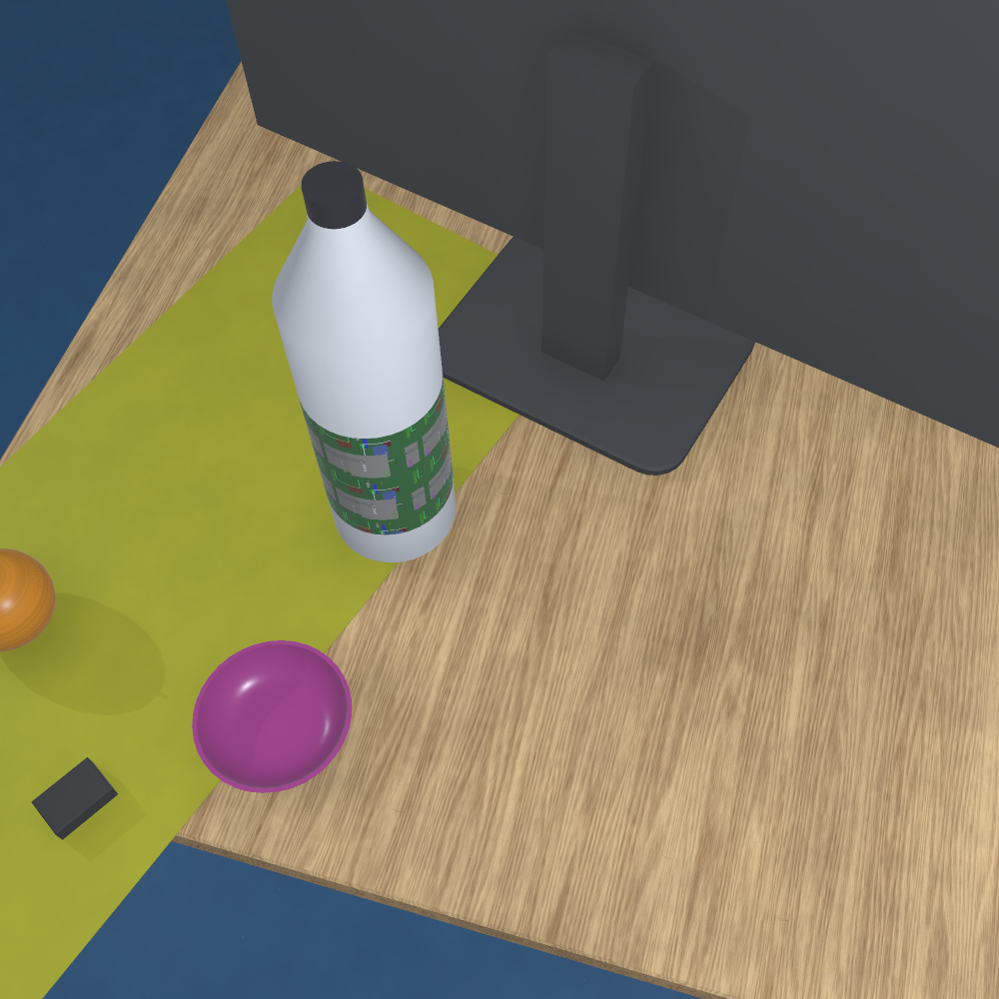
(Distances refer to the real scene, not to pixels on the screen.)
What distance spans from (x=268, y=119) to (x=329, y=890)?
3.558ft

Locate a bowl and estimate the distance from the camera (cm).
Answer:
[272, 716], 73.0 cm

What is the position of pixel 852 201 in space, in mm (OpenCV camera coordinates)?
(199, -168, 637)

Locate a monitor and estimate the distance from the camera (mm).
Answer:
(675, 191), 704 mm

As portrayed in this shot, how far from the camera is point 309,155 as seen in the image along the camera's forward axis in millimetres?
1003

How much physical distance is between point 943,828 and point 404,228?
2.021ft

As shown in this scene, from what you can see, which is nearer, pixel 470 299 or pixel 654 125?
pixel 654 125

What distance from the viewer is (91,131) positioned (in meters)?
2.37

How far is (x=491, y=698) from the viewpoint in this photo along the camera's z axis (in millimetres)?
738

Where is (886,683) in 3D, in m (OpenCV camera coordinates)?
(0.253, 0.121, 0.738)

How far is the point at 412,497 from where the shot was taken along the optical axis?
0.72 m

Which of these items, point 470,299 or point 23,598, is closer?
point 23,598

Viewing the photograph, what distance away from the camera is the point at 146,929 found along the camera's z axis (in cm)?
154.2

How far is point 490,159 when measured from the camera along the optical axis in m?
0.78

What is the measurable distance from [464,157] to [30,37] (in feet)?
7.12

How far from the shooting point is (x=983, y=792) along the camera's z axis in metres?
0.70

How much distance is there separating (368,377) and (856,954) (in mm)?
433

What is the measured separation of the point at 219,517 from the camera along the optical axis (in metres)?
0.81

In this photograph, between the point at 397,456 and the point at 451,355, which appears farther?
the point at 451,355
